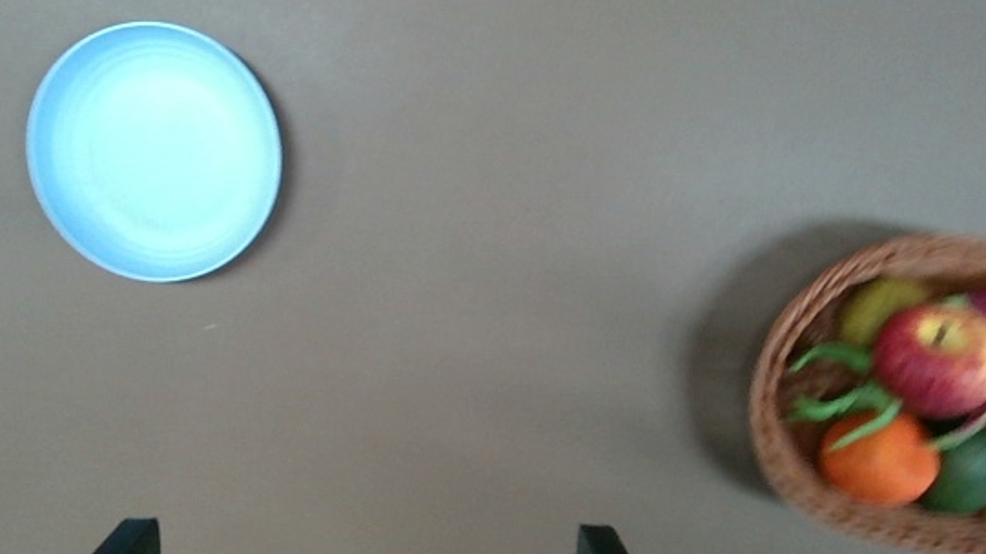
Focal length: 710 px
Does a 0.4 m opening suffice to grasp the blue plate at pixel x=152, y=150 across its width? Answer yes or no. Yes.
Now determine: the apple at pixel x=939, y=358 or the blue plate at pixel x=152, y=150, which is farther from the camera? The blue plate.
